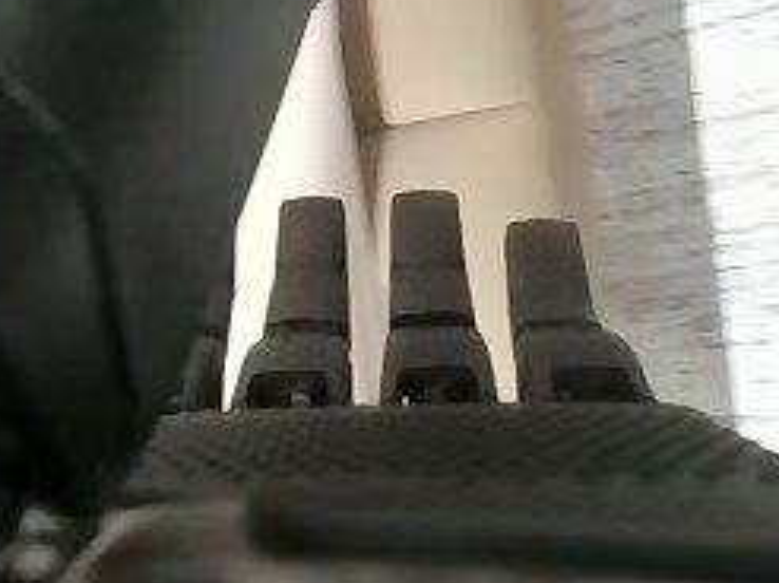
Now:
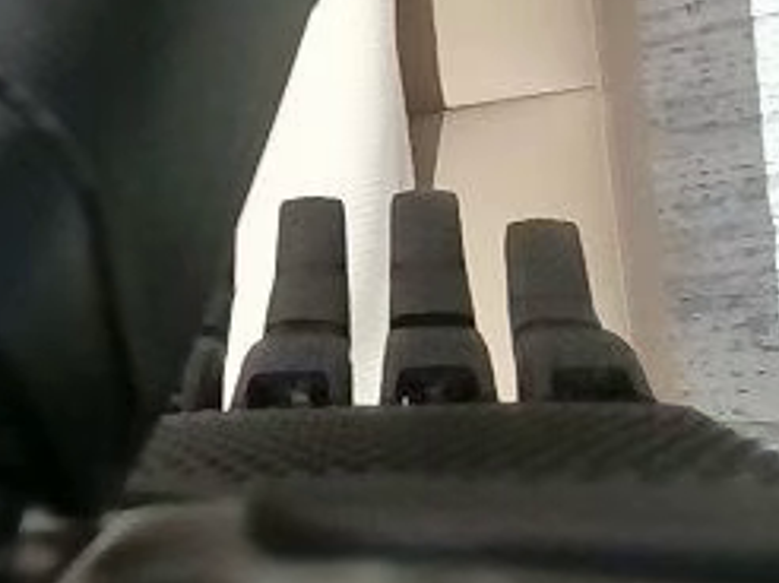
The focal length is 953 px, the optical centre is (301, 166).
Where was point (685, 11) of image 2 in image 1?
[625, 24]
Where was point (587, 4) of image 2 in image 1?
[524, 24]
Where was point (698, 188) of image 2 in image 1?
[642, 193]
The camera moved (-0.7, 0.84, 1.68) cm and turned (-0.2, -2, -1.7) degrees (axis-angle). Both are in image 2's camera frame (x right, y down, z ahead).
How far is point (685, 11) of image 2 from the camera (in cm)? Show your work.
Match in image 1: (625, 24)
Lens distortion: small
With the camera's turn undone = (625, 24) rotated by (0.2, 2, 1.7) degrees = (667, 29)
Shift in x = 667 - 685 = -18 px
Pixels from centre = 667 - 301 = 366 px
Depth = (focal length · move right - pixels from centre · move ahead) / shift = (953 · (-0.7) - 366 · 1.68) / (-18) = (-667.1 - 614.88) / (-18) = -1281.98 / (-18) = 71.2 cm
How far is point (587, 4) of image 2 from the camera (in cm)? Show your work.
Match in image 1: (524, 24)
Lens distortion: small
With the camera's turn undone = (524, 24) rotated by (0.2, 2, 1.7) degrees = (564, 27)
Shift in x = 564 - 587 = -23 px
Pixels from centre = 564 - 301 = 263 px
Depth = (focal length · move right - pixels from centre · move ahead) / shift = (953 · (-0.7) - 263 · 1.68) / (-23) = (-667.1 - 441.84) / (-23) = -1108.94 / (-23) = 48.2 cm
